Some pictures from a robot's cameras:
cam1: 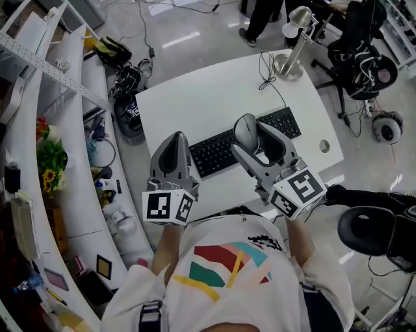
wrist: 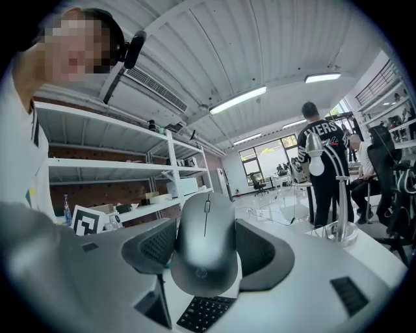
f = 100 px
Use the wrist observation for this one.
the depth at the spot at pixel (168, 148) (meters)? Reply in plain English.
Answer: Estimated at 1.28 m.
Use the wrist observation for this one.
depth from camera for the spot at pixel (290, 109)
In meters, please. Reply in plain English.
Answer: 2.54 m or so.
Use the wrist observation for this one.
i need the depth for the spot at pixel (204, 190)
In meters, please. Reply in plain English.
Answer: Estimated at 1.82 m.
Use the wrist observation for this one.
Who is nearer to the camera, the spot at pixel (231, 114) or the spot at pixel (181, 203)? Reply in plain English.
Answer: That's the spot at pixel (181, 203).
